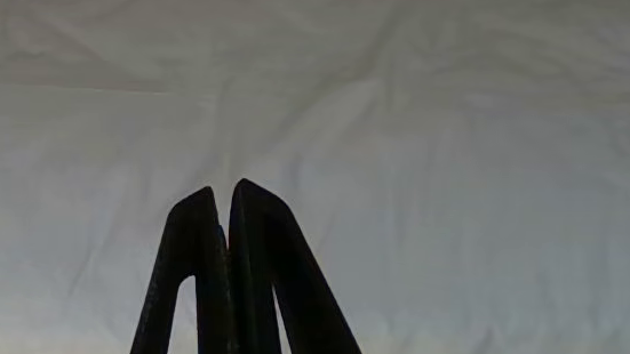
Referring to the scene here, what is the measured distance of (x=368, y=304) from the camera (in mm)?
350

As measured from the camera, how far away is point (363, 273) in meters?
0.356

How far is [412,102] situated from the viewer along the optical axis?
432 millimetres

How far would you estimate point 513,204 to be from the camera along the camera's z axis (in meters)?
0.390

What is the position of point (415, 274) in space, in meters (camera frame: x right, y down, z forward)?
(0.045, 0.046, 0.361)

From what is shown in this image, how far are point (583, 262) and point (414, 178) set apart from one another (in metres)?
0.086

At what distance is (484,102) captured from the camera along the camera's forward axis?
1.446 ft

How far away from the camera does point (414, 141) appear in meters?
0.408

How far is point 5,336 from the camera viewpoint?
0.320 m

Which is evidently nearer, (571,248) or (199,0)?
(571,248)

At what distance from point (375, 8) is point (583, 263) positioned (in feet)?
0.748

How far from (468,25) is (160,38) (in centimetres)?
19.8

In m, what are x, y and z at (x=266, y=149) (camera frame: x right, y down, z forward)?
(-0.027, -0.014, 0.393)

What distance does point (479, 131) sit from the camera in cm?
41.9

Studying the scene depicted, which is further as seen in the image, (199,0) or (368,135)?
(199,0)

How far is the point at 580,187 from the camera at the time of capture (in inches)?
15.83

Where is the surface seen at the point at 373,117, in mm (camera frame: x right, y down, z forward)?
(28, -32, 418)

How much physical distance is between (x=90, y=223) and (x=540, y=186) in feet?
0.732

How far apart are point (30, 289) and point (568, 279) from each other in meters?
0.252

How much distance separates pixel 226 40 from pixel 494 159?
0.583 feet
